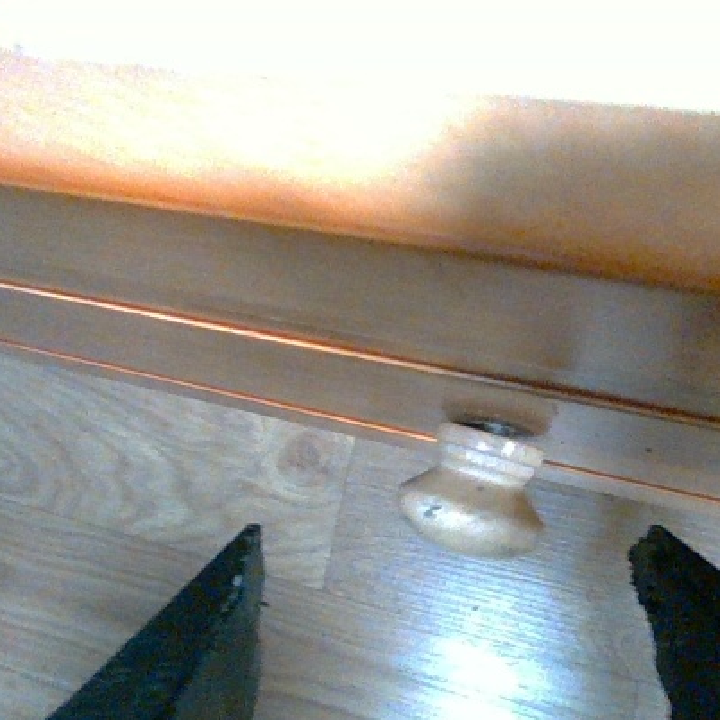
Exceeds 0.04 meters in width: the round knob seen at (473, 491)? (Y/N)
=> N
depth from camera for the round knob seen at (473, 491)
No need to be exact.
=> 5 inches
